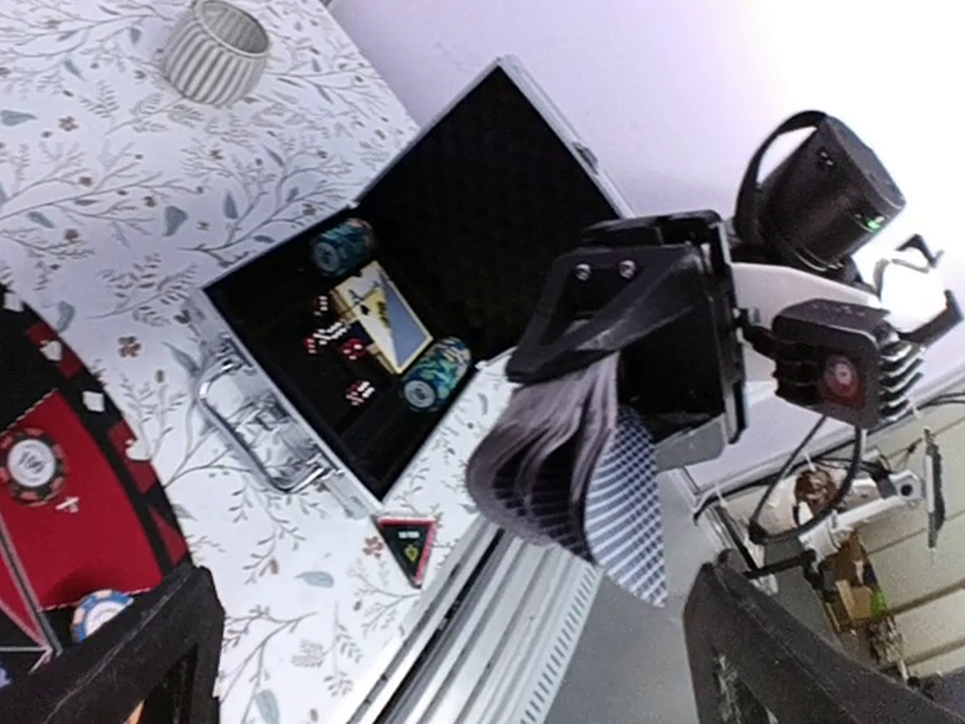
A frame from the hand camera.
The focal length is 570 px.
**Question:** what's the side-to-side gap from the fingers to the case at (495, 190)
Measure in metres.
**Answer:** right by 0.035

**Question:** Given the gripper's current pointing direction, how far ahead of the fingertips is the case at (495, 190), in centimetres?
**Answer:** 40.1

